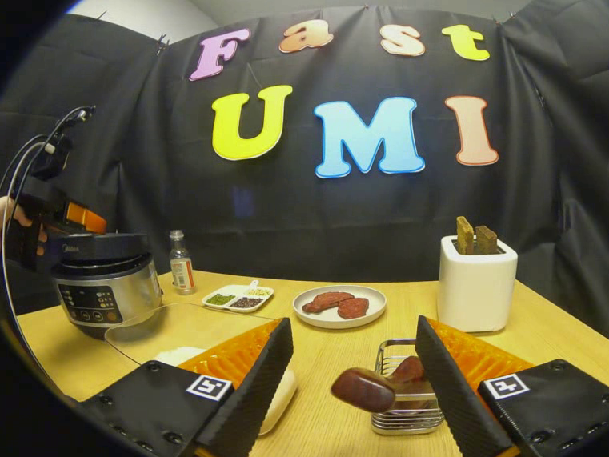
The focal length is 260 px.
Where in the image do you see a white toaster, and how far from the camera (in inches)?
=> (476, 294), 12.4 inches
